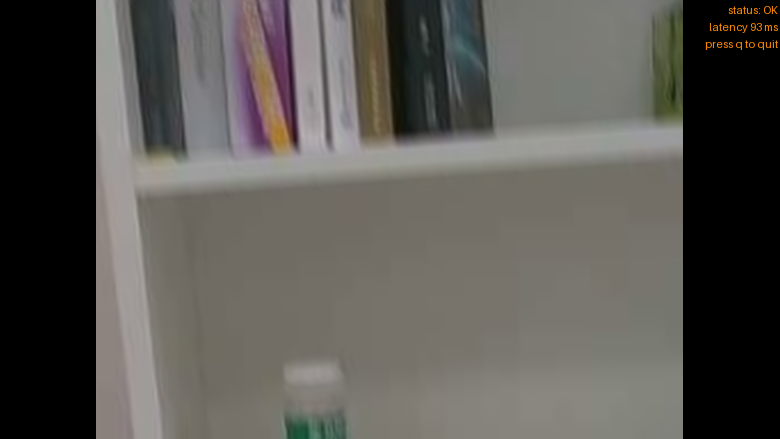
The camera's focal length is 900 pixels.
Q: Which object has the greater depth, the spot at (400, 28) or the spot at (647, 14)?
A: spot at (647, 14)
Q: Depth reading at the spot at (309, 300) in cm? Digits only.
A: 77.6
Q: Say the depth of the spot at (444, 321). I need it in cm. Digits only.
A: 78.9
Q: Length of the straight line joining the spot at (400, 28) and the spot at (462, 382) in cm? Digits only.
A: 34.1
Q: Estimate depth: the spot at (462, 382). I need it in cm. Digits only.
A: 79.5
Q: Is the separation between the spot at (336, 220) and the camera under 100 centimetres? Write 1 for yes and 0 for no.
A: 1
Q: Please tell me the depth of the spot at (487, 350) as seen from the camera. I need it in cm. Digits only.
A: 79.6
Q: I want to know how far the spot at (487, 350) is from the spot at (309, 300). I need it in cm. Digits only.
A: 16.3
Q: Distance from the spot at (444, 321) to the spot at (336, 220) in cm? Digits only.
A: 12.8
